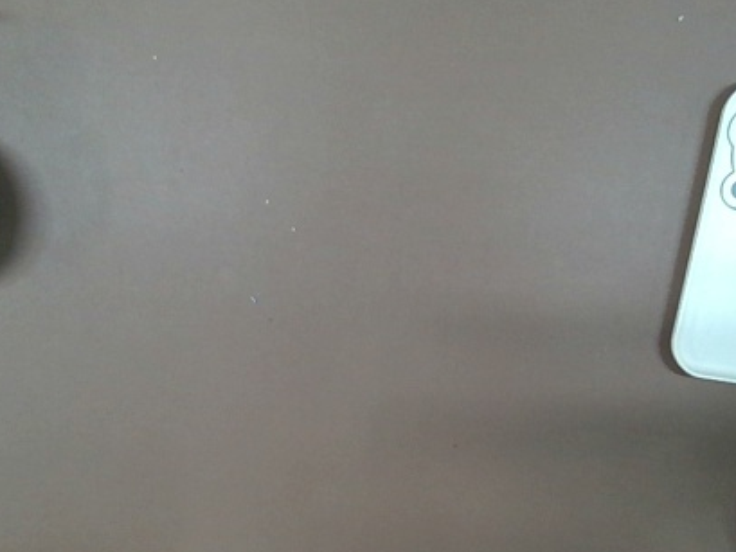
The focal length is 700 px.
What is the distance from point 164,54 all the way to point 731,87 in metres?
0.488

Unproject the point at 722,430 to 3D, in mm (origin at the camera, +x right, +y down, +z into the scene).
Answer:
(334, 146, 644)

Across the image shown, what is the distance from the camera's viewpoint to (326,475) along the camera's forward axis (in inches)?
24.59

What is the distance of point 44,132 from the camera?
593 millimetres

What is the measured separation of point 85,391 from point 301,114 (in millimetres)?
306

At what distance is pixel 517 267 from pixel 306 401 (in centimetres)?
22.3

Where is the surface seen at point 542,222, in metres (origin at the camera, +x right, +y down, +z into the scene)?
(0.154, -0.046, 0.622)

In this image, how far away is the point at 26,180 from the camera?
1.950ft

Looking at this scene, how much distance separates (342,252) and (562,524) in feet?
1.078

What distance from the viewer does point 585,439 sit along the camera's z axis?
2.088ft

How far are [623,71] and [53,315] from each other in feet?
1.761

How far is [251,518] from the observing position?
62.3 centimetres

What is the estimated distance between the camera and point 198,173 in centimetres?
60.3

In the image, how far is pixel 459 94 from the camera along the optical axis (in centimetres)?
61.1

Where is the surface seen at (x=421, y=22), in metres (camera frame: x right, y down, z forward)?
(0.045, -0.211, 0.606)

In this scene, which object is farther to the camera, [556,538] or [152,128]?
[556,538]

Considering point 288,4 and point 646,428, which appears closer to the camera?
point 288,4

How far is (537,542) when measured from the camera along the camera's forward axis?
0.640 m

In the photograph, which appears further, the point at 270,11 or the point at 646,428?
the point at 646,428

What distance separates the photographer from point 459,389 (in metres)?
0.627

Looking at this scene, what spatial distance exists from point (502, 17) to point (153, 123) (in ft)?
1.008
